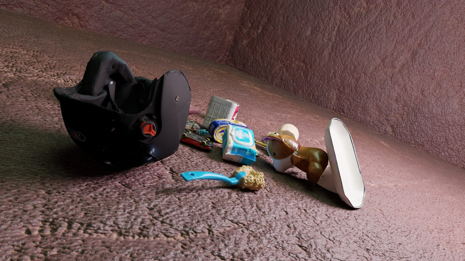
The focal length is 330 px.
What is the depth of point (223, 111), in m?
1.107
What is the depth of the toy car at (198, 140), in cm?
96.9
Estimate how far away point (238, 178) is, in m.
0.744
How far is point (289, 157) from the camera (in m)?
0.935
